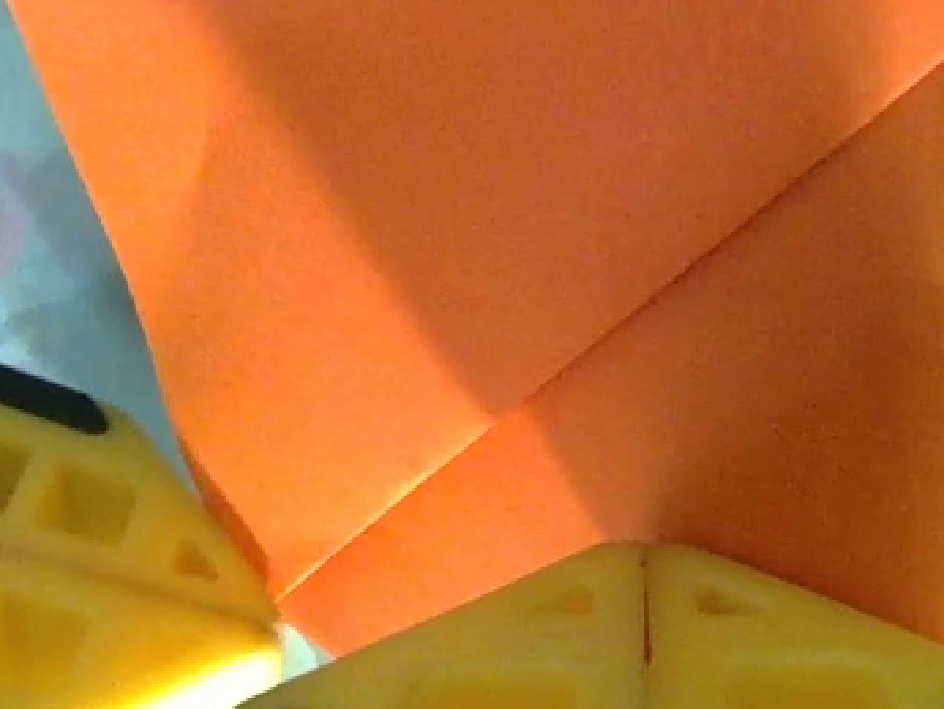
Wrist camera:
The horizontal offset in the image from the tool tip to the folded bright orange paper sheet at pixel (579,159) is 5 millimetres left.
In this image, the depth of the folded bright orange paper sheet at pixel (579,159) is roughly 83 millimetres.
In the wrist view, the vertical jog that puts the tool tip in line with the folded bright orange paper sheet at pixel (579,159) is 39 millimetres up.
